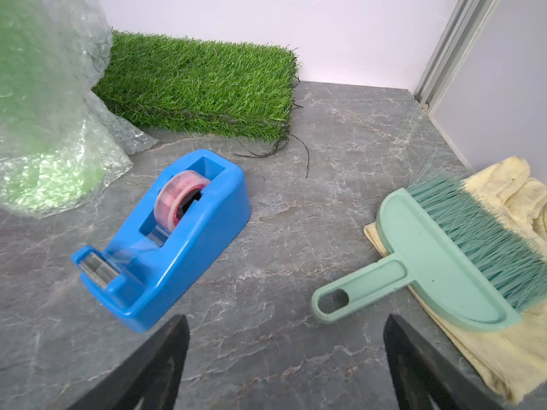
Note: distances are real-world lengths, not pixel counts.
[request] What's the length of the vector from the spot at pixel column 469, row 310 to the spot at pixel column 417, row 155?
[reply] 7.0 inches.
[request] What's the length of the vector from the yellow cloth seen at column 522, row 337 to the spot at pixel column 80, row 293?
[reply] 11.8 inches.
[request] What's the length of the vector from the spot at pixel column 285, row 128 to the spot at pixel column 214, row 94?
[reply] 3.5 inches.
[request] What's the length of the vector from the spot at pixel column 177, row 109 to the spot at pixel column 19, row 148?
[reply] 5.0 inches.
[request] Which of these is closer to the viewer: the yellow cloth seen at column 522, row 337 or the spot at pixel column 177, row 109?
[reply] The yellow cloth seen at column 522, row 337.
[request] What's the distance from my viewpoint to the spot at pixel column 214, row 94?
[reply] 10.3 inches.
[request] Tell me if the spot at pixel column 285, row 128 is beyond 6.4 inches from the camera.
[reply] Yep.
